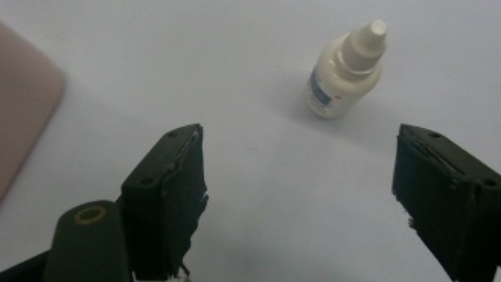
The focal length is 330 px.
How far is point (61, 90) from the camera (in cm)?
19.6
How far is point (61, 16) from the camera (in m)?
0.21
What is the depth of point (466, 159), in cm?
7.6
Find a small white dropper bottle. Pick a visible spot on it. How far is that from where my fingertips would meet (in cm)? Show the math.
Where the fingertips would meet: at (296, 147), depth ~ 11.2 cm
Small white dropper bottle: at (344, 72), depth ~ 14.7 cm
Forward = object depth - fingertip depth = 14.7 - 11.2 = 3.5 cm
Right of the fingertips ~ 2.4 cm
Down from the fingertips ~ -3.1 cm
Straight-line distance = sqrt(forward**2 + right**2 + down**2) = sqrt(3.5**2 + 2.4**2 + (-3.1)**2) = 5.3 cm
